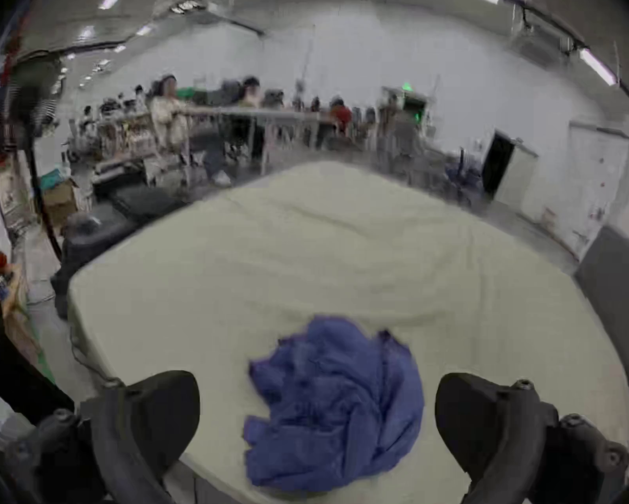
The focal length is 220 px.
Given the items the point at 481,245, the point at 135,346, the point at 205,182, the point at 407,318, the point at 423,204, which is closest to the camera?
the point at 135,346

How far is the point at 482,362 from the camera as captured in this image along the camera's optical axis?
12.17 inches

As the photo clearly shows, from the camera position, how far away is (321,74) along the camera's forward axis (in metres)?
5.765

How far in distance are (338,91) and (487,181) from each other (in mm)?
5345

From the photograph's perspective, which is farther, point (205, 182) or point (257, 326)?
point (205, 182)

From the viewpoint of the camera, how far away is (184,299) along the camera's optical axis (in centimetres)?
35.2

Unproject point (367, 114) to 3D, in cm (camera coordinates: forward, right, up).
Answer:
(466.8, 124.7, 330.3)

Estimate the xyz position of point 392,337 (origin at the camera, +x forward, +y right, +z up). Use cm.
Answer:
(33.7, 12.9, -14.1)

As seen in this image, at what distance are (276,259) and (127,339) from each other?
32.6 cm

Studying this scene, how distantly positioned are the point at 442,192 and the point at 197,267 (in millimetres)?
4095

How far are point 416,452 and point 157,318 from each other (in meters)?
0.444

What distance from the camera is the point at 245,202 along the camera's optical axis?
65.5 centimetres

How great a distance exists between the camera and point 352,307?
385 mm

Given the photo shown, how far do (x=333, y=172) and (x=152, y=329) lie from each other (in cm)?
99.4

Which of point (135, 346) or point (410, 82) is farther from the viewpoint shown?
point (410, 82)

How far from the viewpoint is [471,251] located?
656 mm

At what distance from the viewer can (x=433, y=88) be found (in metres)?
4.692

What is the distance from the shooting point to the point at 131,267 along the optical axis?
0.383m

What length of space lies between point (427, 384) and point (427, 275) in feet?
0.946

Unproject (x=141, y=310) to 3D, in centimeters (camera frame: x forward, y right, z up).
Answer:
(31.4, -30.9, -9.8)

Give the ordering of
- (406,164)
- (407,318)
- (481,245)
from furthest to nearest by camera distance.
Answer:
1. (406,164)
2. (481,245)
3. (407,318)

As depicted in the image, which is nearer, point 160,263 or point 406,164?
point 160,263

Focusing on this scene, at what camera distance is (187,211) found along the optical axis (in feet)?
1.896
